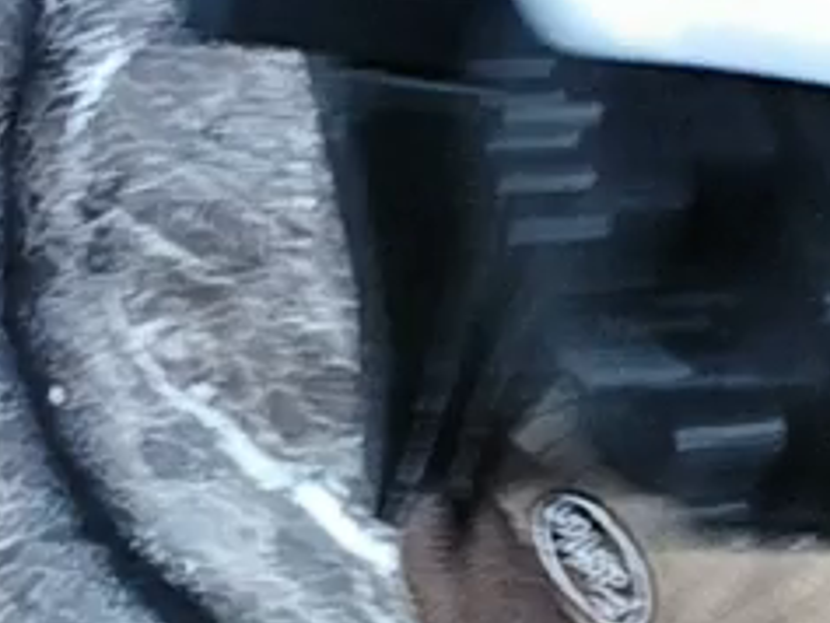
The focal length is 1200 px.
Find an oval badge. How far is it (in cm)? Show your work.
Position in the image: (590, 554)
Opposite edges: (558, 588), (630, 540)
Size in pixels = √((630 − 558)² + (588 − 540)²) = 87 px
True size ≈ 1.4 cm
Depth = focal length × true size / size in pixels = 1200 × 1.4 / 87 = 19.3 cm
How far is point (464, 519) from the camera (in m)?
0.184
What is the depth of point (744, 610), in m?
0.166
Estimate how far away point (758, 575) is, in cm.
16.8
